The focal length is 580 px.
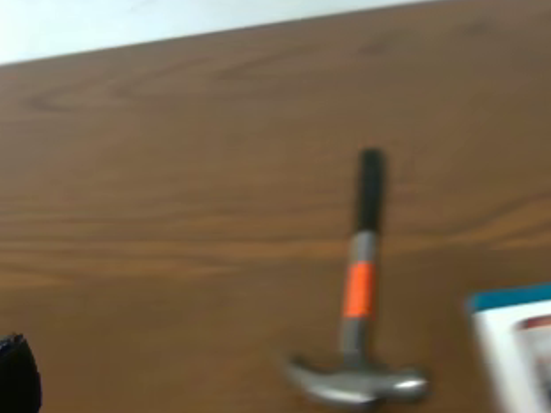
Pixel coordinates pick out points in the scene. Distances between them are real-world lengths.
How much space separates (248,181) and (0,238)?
17.8cm

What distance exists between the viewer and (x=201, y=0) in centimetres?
58.5

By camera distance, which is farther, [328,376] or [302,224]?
[302,224]

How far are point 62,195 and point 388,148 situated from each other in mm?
242

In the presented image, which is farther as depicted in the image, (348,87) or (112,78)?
(112,78)

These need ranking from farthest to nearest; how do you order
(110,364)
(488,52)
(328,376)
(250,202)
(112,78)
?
(112,78), (488,52), (250,202), (110,364), (328,376)

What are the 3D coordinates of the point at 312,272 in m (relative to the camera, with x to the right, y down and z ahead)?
(0.021, 0.036, 0.326)

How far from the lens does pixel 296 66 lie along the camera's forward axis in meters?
0.514

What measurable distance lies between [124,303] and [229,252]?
0.067 meters

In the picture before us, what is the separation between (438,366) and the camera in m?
0.267

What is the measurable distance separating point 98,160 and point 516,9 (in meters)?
0.393

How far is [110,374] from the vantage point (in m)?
0.302

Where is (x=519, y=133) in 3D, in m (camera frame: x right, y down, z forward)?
(0.165, -0.049, 0.379)

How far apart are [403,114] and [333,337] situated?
199mm

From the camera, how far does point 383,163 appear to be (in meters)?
0.377

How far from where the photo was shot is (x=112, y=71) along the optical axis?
582 mm

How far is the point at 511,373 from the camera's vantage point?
23.5 centimetres

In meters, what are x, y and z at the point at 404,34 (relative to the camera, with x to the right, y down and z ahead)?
(0.120, -0.159, 0.518)

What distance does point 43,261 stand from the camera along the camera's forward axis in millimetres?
381

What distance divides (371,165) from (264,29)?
0.279 m

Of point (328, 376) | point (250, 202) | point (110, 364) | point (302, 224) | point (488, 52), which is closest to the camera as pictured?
point (328, 376)

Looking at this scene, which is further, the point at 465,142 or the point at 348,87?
the point at 348,87

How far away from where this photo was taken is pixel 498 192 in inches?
13.44
